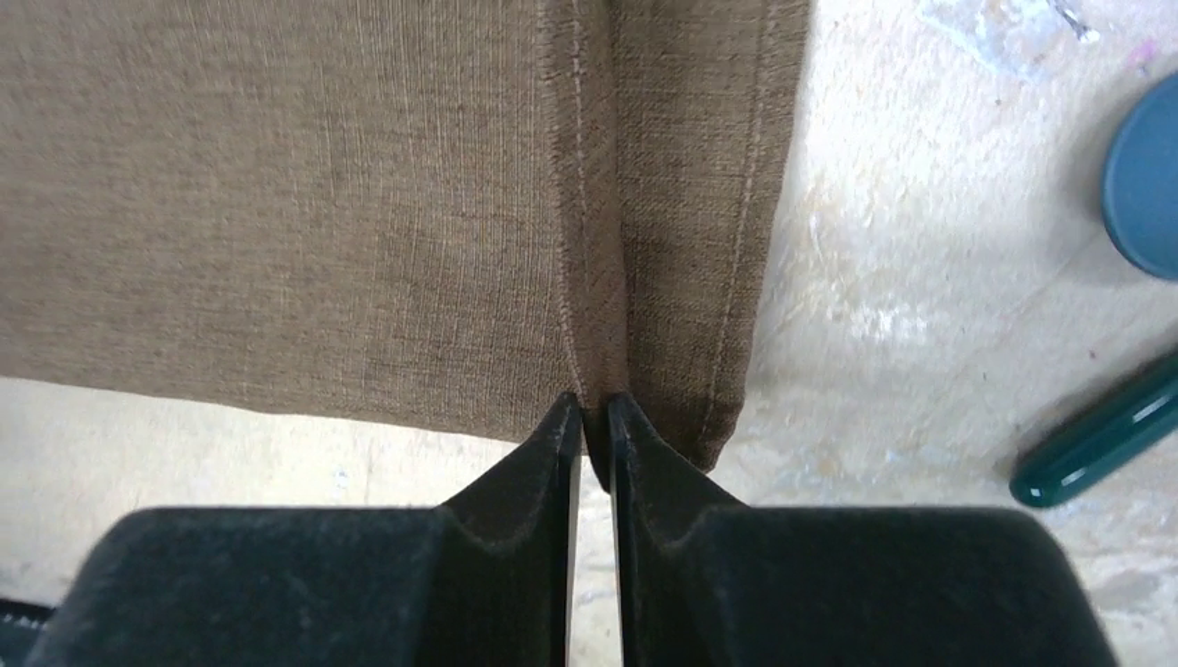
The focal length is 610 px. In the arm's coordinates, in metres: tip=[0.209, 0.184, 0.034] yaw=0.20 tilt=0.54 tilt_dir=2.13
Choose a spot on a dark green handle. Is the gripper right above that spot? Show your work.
Dark green handle: pixel (1131, 420)
Where the gripper would land: (611, 365)
Gap right in the picture ≈ 0.129 m
Gap up in the picture ≈ -0.001 m
Picture right, in the arm's axes = (cos(yaw), sin(yaw)) = (cos(0.20), sin(0.20)) = (0.980, 0.199)
Picture up, in the arm's axes = (-sin(yaw), cos(yaw)) = (-0.199, 0.980)
Move = gap right · picture right + gap up · picture up = 0.129 · (0.980, 0.199) + (-0.001) · (-0.199, 0.980) = (0.127, 0.025) m
Goal = tip + move = (0.209, 0.184) + (0.127, 0.025) = (0.336, 0.209) m
Length of the move = √(0.127² + 0.025²) = 0.129 m
Lined up (within 0.02 m)? 0.129 ≥ 0.02, so no
